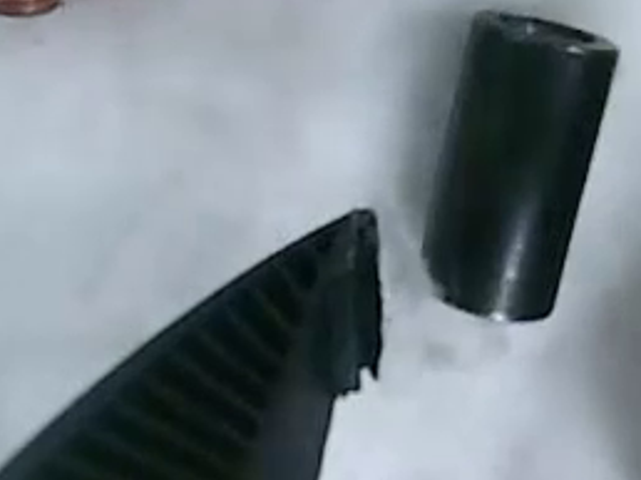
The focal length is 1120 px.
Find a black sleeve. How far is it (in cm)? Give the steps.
Location: (520, 162)
Edges: (444, 151), (583, 186)
Span in the image = √((583 - 444)² + (186 - 151)²) = 143 px
True span ≈ 1.8 cm
Distance from the camera = focal length × true span / span in the image = 1120 × 1.8 / 143 = 14.1 cm
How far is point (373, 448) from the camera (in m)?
0.160
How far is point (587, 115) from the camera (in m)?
0.139
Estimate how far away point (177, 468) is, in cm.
9.3
